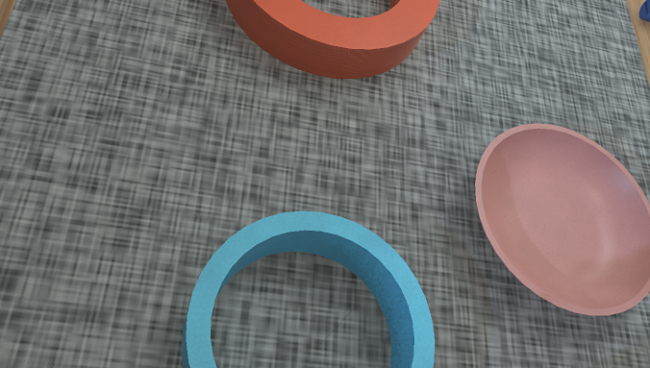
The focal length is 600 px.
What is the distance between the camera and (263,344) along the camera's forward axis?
0.234 metres

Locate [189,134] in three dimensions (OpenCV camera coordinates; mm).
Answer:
(-60, -22, 266)

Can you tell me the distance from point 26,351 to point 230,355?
0.233 feet

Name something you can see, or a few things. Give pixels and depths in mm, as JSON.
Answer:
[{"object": "bowl", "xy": [567, 219], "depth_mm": 297}]

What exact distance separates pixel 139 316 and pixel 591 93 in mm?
277

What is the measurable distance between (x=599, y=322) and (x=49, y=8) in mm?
295

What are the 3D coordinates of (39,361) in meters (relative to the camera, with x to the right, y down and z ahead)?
(-0.100, 0.062, 0.210)

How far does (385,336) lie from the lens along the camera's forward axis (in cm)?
24.8

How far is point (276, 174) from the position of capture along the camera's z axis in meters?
0.269

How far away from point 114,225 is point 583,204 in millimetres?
225

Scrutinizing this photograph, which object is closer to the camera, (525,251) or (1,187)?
(1,187)

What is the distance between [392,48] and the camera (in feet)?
0.961

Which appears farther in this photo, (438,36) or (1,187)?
(438,36)

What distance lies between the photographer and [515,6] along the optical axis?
0.366 metres

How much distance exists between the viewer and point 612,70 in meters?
0.363

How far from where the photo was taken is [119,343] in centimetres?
22.0

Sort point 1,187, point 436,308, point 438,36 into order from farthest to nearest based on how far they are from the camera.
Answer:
point 438,36, point 436,308, point 1,187

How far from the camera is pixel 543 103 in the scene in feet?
1.098
